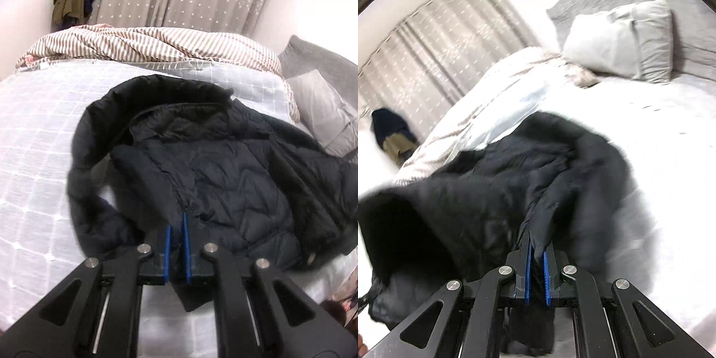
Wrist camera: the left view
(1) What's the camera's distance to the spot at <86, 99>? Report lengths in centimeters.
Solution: Roughly 37.8 centimeters.
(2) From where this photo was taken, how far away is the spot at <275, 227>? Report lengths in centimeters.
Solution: Roughly 17.2 centimeters.
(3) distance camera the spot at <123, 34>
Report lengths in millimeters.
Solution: Roughly 520 millimeters.
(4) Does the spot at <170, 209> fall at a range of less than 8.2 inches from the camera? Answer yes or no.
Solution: Yes.
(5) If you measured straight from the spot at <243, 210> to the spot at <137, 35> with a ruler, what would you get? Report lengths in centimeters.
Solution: Roughly 78.5 centimeters.
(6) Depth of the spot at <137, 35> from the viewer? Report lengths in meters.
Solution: Roughly 0.522 meters.
